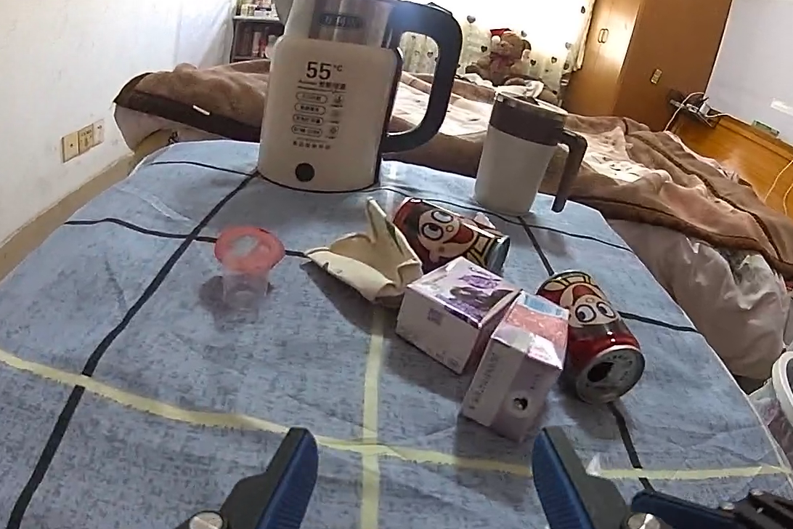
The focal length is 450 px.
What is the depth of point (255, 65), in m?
0.99
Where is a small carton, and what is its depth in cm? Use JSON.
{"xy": [519, 370], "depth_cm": 20.6}
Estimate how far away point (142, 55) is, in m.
1.34
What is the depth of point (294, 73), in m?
0.38
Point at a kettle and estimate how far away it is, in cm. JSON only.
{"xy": [333, 78], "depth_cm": 38.2}
